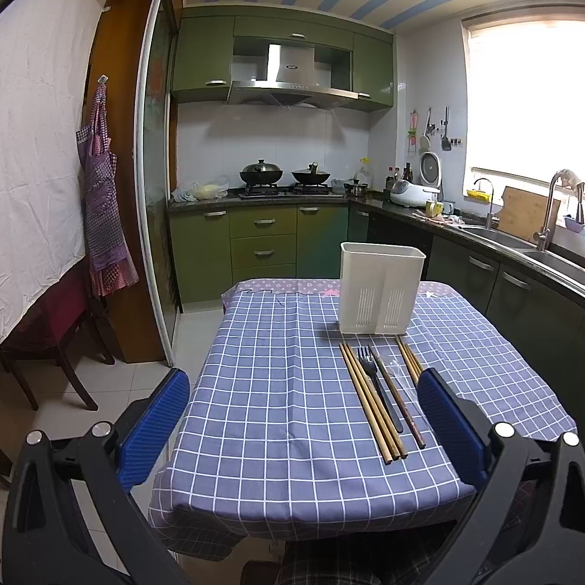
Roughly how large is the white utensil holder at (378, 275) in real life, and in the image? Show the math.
Physical size ≈ 16.7 cm
Opposite edges: (379, 333), (383, 245)
Size in pixels = sqrt((383 - 379)^2 + (333 - 245)^2) = 88 px
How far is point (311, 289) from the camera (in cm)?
69.0
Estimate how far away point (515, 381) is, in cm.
36.5
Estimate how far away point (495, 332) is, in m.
0.507
